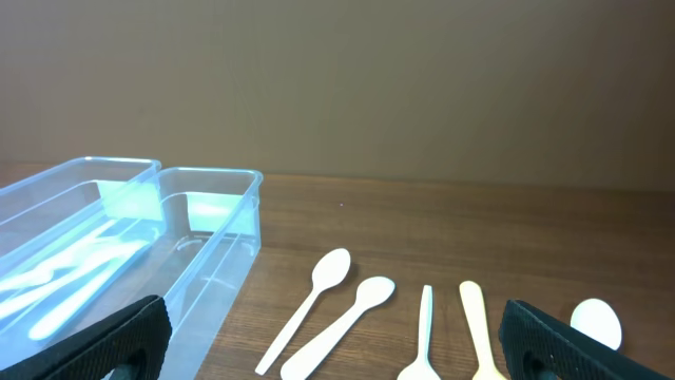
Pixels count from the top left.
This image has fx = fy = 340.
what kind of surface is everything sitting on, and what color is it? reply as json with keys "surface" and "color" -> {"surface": "wood-look tabletop", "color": "brown"}
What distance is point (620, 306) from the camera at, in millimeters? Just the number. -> 346
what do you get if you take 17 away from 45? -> taking 17 away from 45 leaves 28.
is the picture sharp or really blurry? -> fairly sharp
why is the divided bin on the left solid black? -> it's not black, it's clear plastic
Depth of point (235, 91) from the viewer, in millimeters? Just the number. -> 595
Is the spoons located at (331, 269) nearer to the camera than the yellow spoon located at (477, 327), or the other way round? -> yellow spoon
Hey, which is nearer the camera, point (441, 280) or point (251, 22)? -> point (441, 280)
